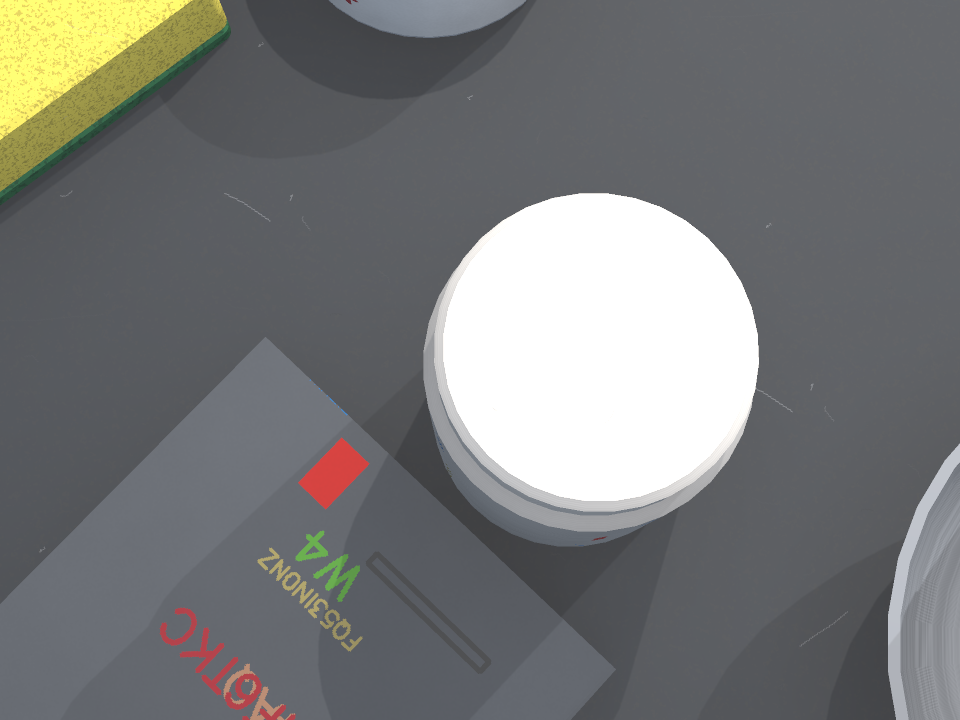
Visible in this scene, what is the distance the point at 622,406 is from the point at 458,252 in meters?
0.12

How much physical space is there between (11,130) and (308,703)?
171mm

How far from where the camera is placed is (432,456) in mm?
369

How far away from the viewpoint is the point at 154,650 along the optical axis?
0.34 metres

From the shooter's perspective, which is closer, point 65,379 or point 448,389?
point 448,389

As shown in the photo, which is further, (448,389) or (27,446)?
(27,446)

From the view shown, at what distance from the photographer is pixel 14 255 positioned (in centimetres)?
37.9

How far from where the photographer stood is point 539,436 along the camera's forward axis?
274 mm

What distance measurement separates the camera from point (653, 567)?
363mm

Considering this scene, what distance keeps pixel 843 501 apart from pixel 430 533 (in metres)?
0.12

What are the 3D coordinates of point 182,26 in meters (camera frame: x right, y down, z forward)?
(-0.083, -0.093, 0.368)

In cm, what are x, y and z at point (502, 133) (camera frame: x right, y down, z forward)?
(0.7, -6.7, 38.7)

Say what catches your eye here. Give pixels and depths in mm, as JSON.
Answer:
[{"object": "jar", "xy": [589, 368], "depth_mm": 277}]

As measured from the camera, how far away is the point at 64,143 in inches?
14.83

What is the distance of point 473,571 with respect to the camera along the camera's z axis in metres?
0.34

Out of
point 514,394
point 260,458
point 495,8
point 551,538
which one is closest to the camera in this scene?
point 514,394

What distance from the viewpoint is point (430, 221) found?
382 millimetres
